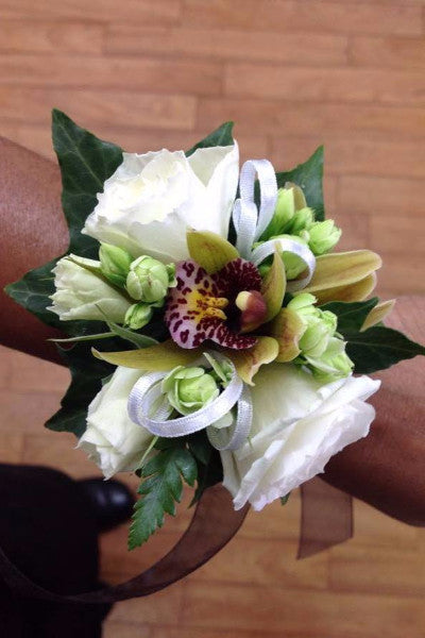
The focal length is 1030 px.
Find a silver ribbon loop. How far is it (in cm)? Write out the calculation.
Location: (261, 220)
Edge pixels: (242, 166), (293, 290)
Span in the image = √((293 − 242)² + (290 − 166)²) = 134 px
Actual span ≈ 3.9 cm
Depth = focal length × actual span ÷ span in the image = 1030 × 3.9 ÷ 134 = 30.0 cm
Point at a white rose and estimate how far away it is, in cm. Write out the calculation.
Location: (295, 432)
Edge pixels: (230, 491), (368, 376)
Span in the image = √((368 − 230)² + (491 − 376)²) = 180 px
Actual span ≈ 4.9 cm
Depth = focal length × actual span ÷ span in the image = 1030 × 4.9 ÷ 180 = 28.0 cm
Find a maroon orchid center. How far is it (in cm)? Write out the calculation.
Location: (216, 305)
Edge pixels: (165, 316), (261, 296)
Span in the image = √((261 − 165)² + (316 − 296)²) = 98 px
Actual span ≈ 2.8 cm
Depth = focal length × actual span ÷ span in the image = 1030 × 2.8 ÷ 98 = 29.4 cm
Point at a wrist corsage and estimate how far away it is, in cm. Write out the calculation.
Location: (208, 321)
Edge pixels: (55, 111), (298, 484)
Span in the image = √((298 − 55)² + (484 − 111)²) = 445 px
Actual span ≈ 12.6 cm
Depth = focal length × actual span ÷ span in the image = 1030 × 12.6 ÷ 445 = 29.2 cm
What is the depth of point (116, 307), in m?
0.296
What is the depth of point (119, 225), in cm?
28.8
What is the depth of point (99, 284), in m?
0.293
